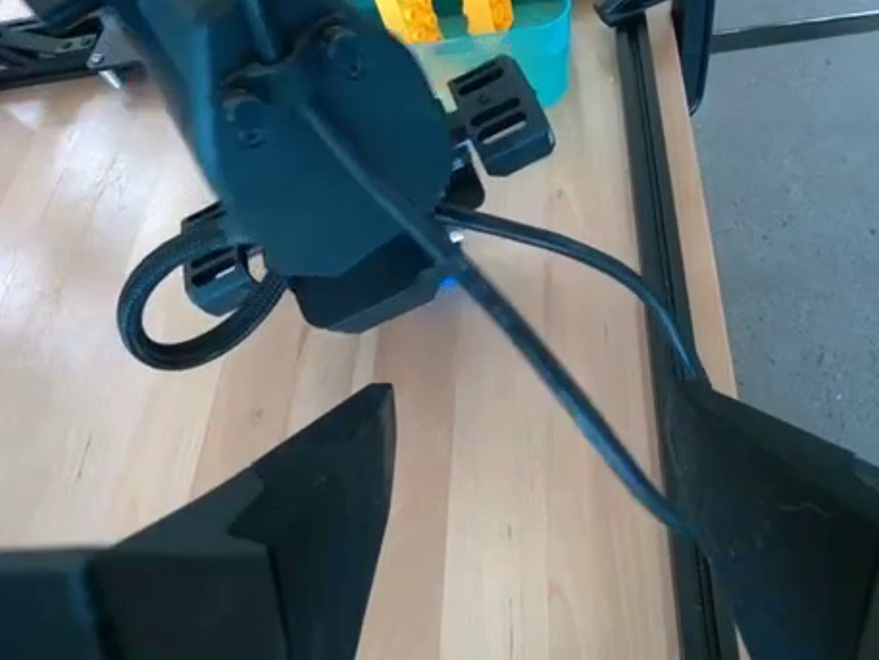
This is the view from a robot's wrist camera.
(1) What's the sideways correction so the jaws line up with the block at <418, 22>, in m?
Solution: 0.049 metres left
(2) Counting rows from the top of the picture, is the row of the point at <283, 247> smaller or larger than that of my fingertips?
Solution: smaller
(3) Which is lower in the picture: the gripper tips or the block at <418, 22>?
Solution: the gripper tips
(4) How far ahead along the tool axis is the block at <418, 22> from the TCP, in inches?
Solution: 13.2 inches
